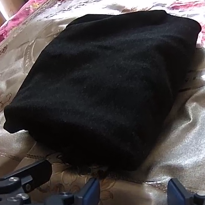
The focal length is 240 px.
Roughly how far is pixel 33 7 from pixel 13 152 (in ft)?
3.33

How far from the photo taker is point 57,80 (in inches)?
10.77

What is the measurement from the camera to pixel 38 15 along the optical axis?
76.7 cm

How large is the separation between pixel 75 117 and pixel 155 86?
0.08m

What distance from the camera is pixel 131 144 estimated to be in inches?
6.64

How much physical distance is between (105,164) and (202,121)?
0.319ft

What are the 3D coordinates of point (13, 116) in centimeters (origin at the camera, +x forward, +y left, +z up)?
(25.4, 10.2, -1.4)

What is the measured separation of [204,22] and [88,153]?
288 mm

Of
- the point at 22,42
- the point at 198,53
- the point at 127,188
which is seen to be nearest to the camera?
the point at 127,188

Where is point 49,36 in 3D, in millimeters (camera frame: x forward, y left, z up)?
(563, 133, 164)

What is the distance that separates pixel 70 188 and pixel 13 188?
0.07 meters

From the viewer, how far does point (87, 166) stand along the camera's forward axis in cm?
20.0

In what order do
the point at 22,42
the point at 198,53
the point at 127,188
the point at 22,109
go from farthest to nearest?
1. the point at 22,42
2. the point at 198,53
3. the point at 22,109
4. the point at 127,188

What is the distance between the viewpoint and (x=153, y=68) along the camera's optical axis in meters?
0.22

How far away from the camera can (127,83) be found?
0.682 feet

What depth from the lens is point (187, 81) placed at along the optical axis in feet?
0.83

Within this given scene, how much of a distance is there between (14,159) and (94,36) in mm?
191

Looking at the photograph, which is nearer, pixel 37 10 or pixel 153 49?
pixel 153 49

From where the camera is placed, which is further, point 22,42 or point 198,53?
point 22,42

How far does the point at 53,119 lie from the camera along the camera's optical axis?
198mm

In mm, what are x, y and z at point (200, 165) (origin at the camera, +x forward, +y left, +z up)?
(167, -76, -48)

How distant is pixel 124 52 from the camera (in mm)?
255
